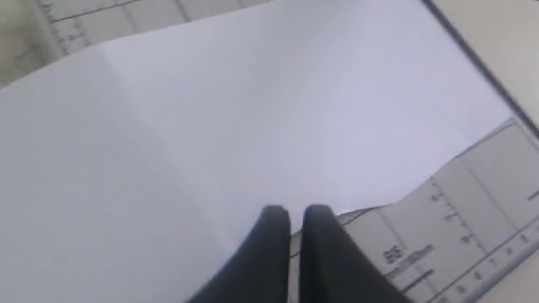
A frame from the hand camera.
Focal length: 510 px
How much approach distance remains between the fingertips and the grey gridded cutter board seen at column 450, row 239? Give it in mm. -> 72 millimeters in the pointing direction.
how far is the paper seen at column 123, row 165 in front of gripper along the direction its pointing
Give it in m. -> About 0.07 meters, forward only.
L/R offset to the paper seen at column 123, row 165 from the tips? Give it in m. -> Estimate: 0.06 meters left.
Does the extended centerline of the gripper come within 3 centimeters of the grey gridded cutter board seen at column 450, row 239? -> Nope.
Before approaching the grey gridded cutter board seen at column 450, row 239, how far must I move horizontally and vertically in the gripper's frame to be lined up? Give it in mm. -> Move 62 millimeters right and 45 millimeters down.
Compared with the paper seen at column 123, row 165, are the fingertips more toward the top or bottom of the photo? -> The fingertips are nearer the bottom of the photo than the paper seen at column 123, row 165.
